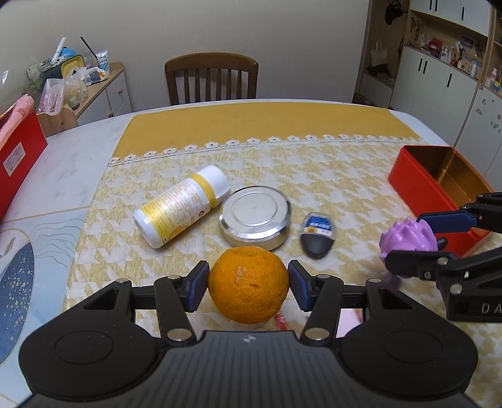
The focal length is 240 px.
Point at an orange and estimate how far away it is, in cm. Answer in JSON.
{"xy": [248, 281], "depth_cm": 12.6}
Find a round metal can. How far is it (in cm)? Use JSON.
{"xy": [255, 216], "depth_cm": 23.7}
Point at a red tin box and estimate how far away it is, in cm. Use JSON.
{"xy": [448, 189], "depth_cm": 33.1}
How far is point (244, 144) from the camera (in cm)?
37.6
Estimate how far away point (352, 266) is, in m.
0.229
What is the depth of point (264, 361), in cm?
5.0
